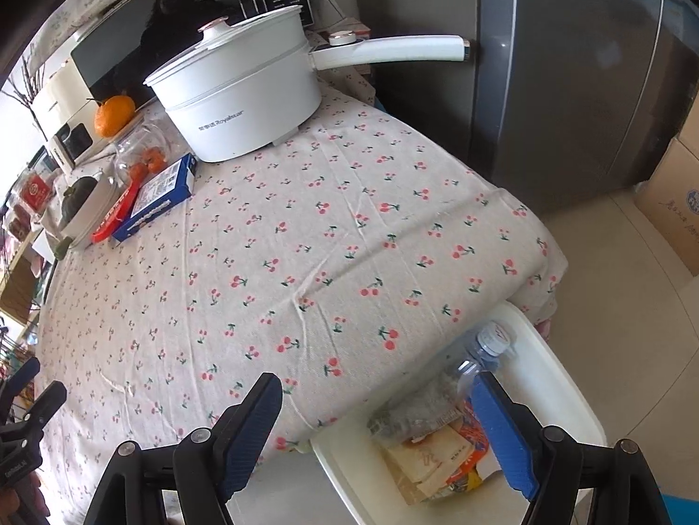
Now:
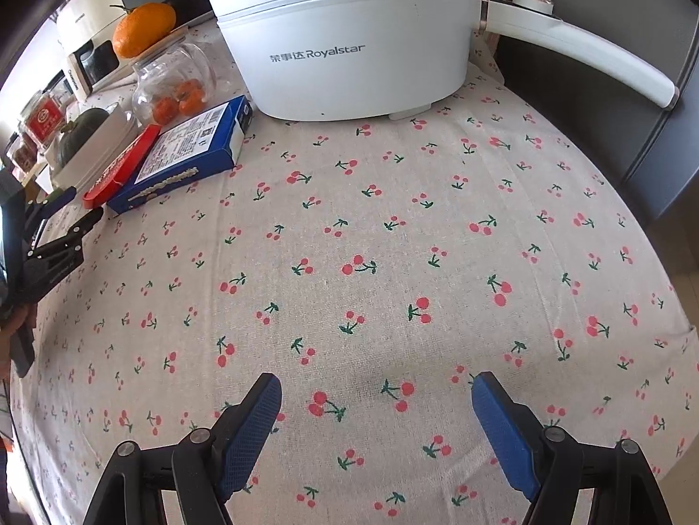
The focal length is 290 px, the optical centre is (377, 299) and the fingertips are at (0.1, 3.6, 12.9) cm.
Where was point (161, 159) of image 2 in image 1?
[146, 200]
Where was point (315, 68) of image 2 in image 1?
[224, 128]
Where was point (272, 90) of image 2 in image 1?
[204, 146]
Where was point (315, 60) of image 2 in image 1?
[221, 125]
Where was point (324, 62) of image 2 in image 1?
[227, 124]
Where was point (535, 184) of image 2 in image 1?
[354, 151]
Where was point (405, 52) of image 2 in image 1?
[267, 105]
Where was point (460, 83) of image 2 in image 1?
[315, 108]
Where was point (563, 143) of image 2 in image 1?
[383, 120]
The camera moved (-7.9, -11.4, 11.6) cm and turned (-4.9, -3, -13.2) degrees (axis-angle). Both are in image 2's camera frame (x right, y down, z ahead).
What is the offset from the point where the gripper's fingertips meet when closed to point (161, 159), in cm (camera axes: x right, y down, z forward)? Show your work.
Match in image 1: (146, 200)
Lens distortion: too large to triangulate
Estimated depth ≈ 18.5 cm
Right of the camera ≈ -19.6 cm
Down from the camera ≈ -12.7 cm
From the fingertips = (right, down, depth) − fingertips = (-19.6, -12.7, 18.5) − (0.1, 3.6, 12.9) = (-19.7, -16.3, 5.6) cm
Between the fingers? no
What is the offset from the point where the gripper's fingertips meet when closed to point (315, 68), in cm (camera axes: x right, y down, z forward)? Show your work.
Match in image 1: (224, 128)
Lens distortion: too large to triangulate
Estimated depth ≈ 14.4 cm
Right of the camera ≈ -4.1 cm
Down from the camera ≈ -15.4 cm
From the fingertips = (right, down, depth) − fingertips = (-4.1, -15.4, 14.4) − (0.1, 3.6, 12.9) = (-4.2, -19.0, 1.5) cm
Between the fingers? no
